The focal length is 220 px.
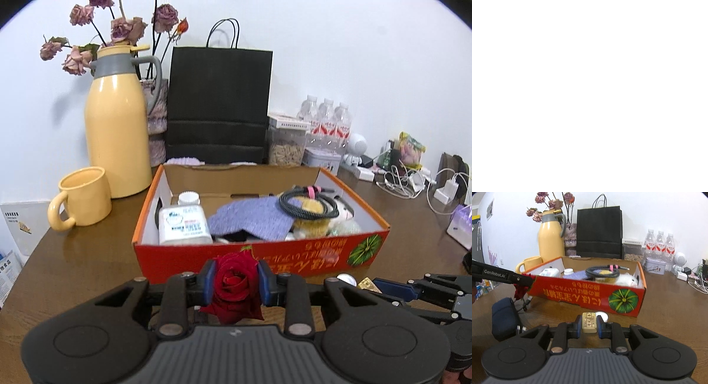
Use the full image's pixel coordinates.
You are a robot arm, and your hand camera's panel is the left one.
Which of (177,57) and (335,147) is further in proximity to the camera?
(335,147)

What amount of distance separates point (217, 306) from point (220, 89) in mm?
500

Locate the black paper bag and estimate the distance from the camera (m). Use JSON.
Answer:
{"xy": [220, 103], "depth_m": 0.496}

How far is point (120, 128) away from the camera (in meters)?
0.34

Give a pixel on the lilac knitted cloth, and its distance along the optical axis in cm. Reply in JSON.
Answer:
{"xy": [254, 220], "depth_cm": 28.1}

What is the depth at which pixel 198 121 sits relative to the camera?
1.689 feet

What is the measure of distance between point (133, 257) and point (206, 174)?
0.673ft

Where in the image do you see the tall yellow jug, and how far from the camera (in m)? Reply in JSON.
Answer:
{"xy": [117, 133], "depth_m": 0.346}

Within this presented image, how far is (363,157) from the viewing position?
0.71m

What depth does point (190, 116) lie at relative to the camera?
505 millimetres

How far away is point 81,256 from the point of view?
0.26 metres

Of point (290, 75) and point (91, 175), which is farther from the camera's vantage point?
point (290, 75)

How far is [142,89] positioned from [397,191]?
77.3 centimetres

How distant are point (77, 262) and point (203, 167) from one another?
0.894 feet

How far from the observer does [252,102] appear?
19.57 inches

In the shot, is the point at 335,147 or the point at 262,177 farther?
the point at 335,147

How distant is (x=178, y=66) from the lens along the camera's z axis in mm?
434

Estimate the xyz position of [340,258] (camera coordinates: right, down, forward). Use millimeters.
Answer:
(136, 59, 259)

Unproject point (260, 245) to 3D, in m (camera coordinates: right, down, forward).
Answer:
(0.024, 0.032, 0.216)

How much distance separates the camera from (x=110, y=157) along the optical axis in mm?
359
